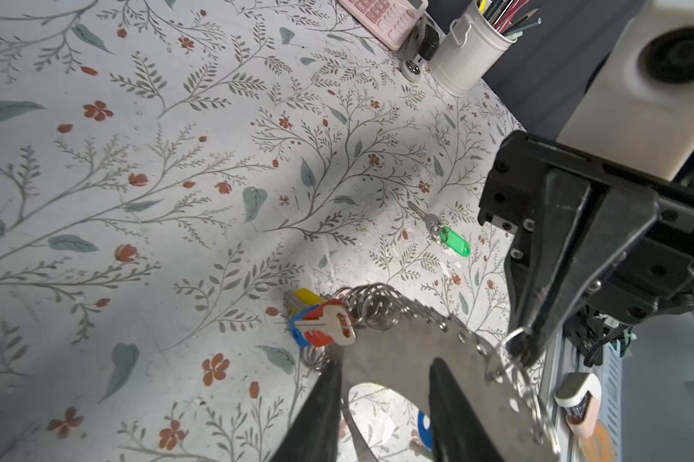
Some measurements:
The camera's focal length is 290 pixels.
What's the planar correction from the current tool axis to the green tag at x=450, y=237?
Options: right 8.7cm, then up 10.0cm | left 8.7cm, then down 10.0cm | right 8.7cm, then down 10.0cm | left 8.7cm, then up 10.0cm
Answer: right 8.7cm, then down 10.0cm
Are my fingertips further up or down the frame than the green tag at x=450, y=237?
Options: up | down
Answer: down
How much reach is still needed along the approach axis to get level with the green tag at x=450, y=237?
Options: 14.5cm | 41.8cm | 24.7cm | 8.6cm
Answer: 24.7cm
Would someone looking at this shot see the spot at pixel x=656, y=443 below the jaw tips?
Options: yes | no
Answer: yes
